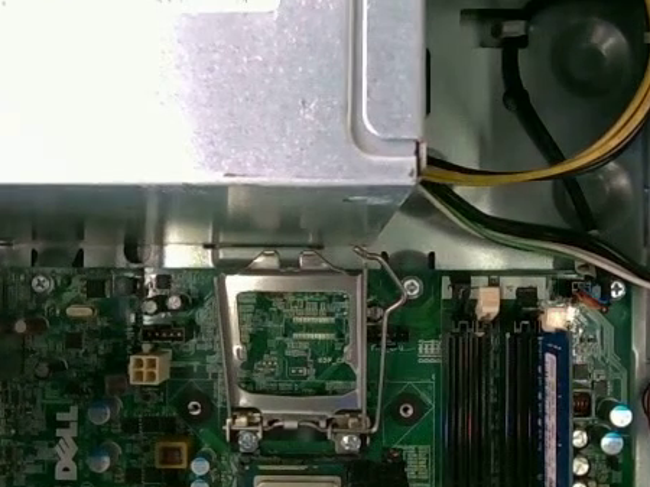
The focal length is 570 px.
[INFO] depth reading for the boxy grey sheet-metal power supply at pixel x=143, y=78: 2.6 inches
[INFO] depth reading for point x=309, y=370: 8.0 inches
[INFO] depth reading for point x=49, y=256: 8.5 inches
